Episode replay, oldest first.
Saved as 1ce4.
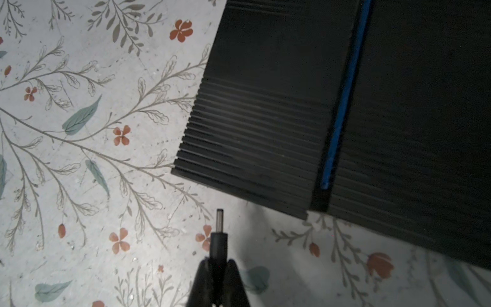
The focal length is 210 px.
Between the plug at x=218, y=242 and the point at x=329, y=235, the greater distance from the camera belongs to the point at x=329, y=235.
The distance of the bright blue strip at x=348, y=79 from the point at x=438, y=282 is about 9.9 cm.
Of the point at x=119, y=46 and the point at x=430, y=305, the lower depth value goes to the point at x=430, y=305.
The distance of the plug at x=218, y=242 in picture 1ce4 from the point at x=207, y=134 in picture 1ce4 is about 4.7 cm.
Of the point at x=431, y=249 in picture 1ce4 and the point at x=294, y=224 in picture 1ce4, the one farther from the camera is the point at x=294, y=224 in picture 1ce4.
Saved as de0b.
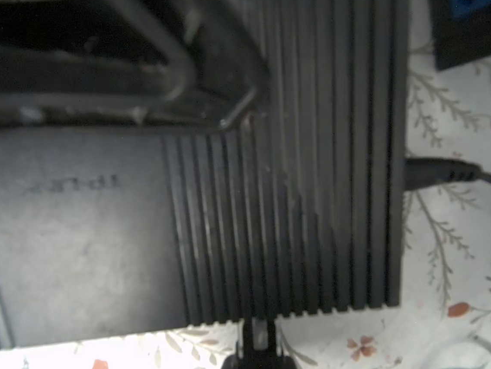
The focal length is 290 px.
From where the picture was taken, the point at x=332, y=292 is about 6.5 cm away.
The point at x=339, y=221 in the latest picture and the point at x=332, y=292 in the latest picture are 1.6 cm apart.
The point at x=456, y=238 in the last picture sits 9.5 cm from the camera.
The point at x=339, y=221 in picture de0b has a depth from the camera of 6.0 cm.
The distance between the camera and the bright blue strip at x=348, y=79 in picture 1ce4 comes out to 10.6 cm.
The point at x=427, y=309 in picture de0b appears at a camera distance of 9.9 cm.
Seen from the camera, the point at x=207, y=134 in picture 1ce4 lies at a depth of 10.2 cm.
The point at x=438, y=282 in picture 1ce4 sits 11.4 cm from the camera.
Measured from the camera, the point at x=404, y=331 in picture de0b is 10.1 cm away.
